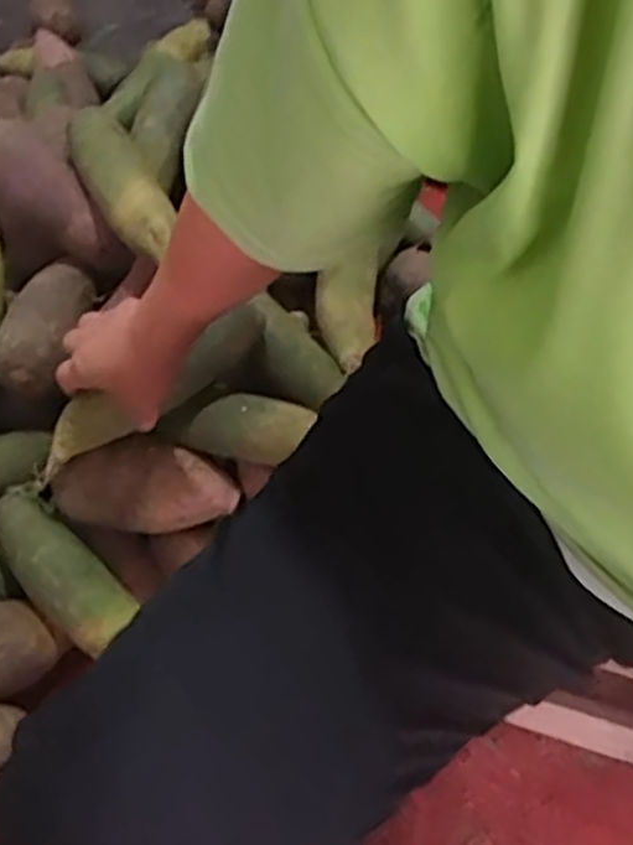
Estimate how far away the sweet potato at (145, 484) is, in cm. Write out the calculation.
Endpoints: (56, 475), (240, 497)
Physical size ≈ 15.2 cm
Size in pixels = √((240 − 56)² + (497 − 475)²) = 185 px
Focal length ≈ 880 px
Depth = focal length × physical size ÷ size in pixels = 880 × 15.2 ÷ 185 = 72.3 cm
